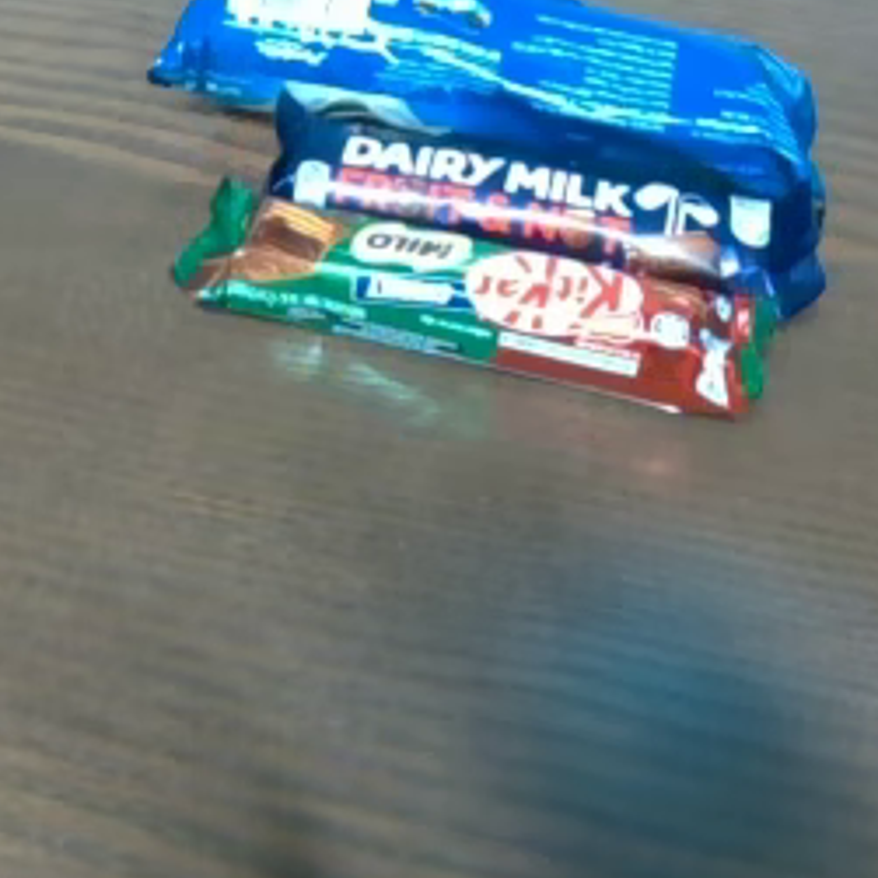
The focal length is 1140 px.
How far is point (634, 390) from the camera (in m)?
0.266
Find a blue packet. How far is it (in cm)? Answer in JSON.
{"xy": [442, 40], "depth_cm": 28.9}
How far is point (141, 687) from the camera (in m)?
0.221
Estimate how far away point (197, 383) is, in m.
0.267
